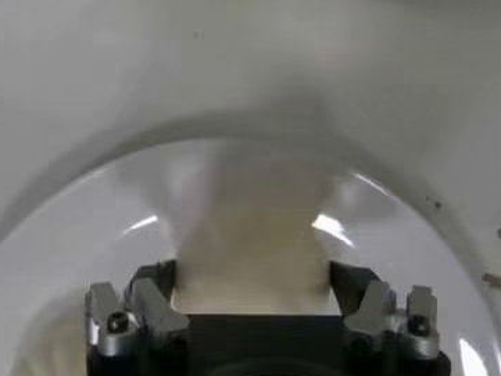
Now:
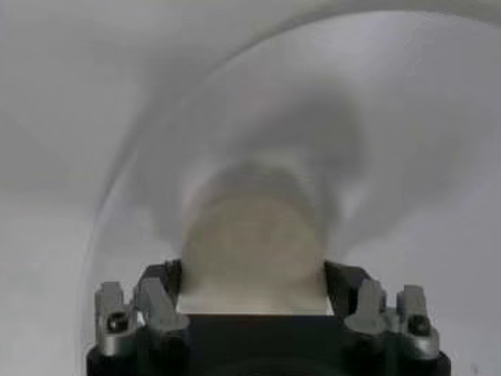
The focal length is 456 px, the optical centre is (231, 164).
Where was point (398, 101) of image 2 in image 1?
[218, 213]
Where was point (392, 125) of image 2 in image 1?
[215, 234]
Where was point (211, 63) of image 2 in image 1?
[51, 186]
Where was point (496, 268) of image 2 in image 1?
hidden
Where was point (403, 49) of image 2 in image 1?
[214, 167]
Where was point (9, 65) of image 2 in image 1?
out of view
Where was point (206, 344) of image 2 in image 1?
on the gripper
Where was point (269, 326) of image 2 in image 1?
on the gripper
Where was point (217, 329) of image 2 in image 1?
on the gripper
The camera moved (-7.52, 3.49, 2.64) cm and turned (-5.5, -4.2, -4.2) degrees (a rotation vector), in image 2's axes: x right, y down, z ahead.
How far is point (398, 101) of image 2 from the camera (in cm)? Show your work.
Match in image 1: (218, 213)
Lens distortion: small
Corrected for the turn = (218, 213) rotated by (5.5, 4.2, 4.2) degrees = (249, 169)
Disparity in x = 249 - 398 = -149 px
Pixels from centre = 249 - 231 = 18 px
Depth = (focal length * move right - pixels from centre * move ahead) / disparity = (456 * (-7.52) - 18 * 2.64) / (-149) = (-3429.12 - 47.52) / (-149) = -3476.64 / (-149) = 23.3 cm
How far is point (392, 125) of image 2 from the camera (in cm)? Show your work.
Match in image 1: (215, 234)
Lens distortion: small
Corrected for the turn = (215, 234) rotated by (5.5, 4.2, 4.2) degrees = (245, 190)
Disparity in x = 245 - 392 = -147 px
Pixels from centre = 245 - 231 = 14 px
Depth = (focal length * move right - pixels from centre * move ahead) / disparity = (456 * (-7.52) - 14 * 2.64) / (-147) = (-3429.12 - 36.96) / (-147) = -3466.08 / (-147) = 23.6 cm
